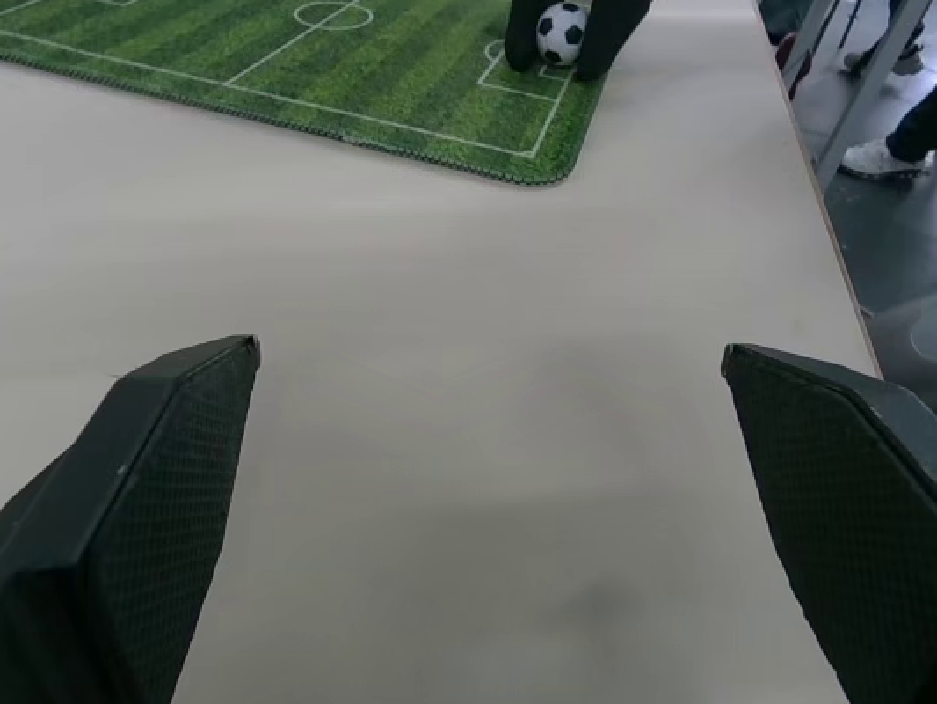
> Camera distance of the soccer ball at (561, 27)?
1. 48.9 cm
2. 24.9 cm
2
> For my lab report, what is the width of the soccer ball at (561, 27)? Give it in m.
0.017 m.
